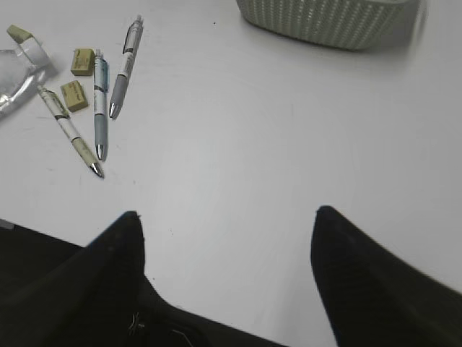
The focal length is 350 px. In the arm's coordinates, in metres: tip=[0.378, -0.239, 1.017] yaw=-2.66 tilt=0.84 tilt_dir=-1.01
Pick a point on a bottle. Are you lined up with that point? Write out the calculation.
Bottle: at (23, 64)
Where the gripper would land if it went straight down: (248, 286)
Error right in the picture ≈ -0.266 m
Error up in the picture ≈ 0.262 m
Picture right, in the arm's axes = (cos(yaw), sin(yaw)) = (cos(-2.66), sin(-2.66)) = (-0.886, -0.463)
Picture up, in the arm's axes = (-sin(yaw), cos(yaw)) = (0.463, -0.886)
Move = error right × picture right + error up × picture up = -0.266 × (-0.886, -0.463) + 0.262 × (0.463, -0.886) = (0.357, -0.109) m
Goal = tip + move = (0.378, -0.239) + (0.357, -0.109) = (0.735, -0.348) m
Length of the move = √(0.357² + (-0.109)²) = 0.373 m
Lined up (within 0.02 m)? 0.373 ≥ 0.02, so no
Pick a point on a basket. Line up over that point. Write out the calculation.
Basket: at (349, 24)
Where the gripper would land if it went straight down: (248, 286)
Error right in the picture ≈ 0.117 m
Error up in the picture ≈ 0.254 m
Picture right, in the arm's axes = (cos(yaw), sin(yaw)) = (cos(-2.66), sin(-2.66)) = (-0.886, -0.463)
Picture up, in the arm's axes = (-sin(yaw), cos(yaw)) = (0.463, -0.886)
Move = error right × picture right + error up × picture up = 0.117 × (-0.886, -0.463) + 0.254 × (0.463, -0.886) = (0.014, -0.279) m
Goal = tip + move = (0.378, -0.239) + (0.014, -0.279) = (0.392, -0.518) m
Length of the move = √(0.014² + (-0.279)²) = 0.279 m
Lined up to begin with (within 0.02 m)? 0.279 ≥ 0.02, so no
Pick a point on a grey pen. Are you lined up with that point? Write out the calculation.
Grey pen: at (135, 30)
Where the gripper would land if it went straight down: (248, 286)
Error right in the picture ≈ -0.129 m
Error up in the picture ≈ 0.302 m
Picture right, in the arm's axes = (cos(yaw), sin(yaw)) = (cos(-2.66), sin(-2.66)) = (-0.886, -0.463)
Picture up, in the arm's axes = (-sin(yaw), cos(yaw)) = (0.463, -0.886)
Move = error right × picture right + error up × picture up = -0.129 × (-0.886, -0.463) + 0.302 × (0.463, -0.886) = (0.254, -0.208) m
Goal = tip + move = (0.378, -0.239) + (0.254, -0.208) = (0.632, -0.447) m
Length of the move = √(0.254² + (-0.208)²) = 0.328 m
Lined up (within 0.02 m)? 0.328 ≥ 0.02, so no
